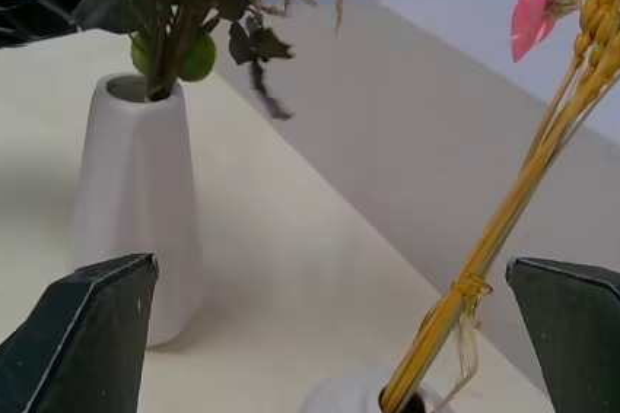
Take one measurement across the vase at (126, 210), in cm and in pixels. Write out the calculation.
True size ≈ 6.6 cm
Opposite edges: (74, 214), (196, 205)
Size in pixels = √((196 - 74)² + (214 - 205)²) = 122 px
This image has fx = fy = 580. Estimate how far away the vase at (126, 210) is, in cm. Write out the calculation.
Depth = focal length × true size / size in pixels = 580 × 6.6 / 122 = 31.4 cm
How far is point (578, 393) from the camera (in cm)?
8.2
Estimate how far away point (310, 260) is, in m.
0.440
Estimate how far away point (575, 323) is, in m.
0.083
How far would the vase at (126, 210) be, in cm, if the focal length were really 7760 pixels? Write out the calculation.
Depth = focal length × true size / size in pixels = 7760 × 6.6 / 122 = 419.8 cm
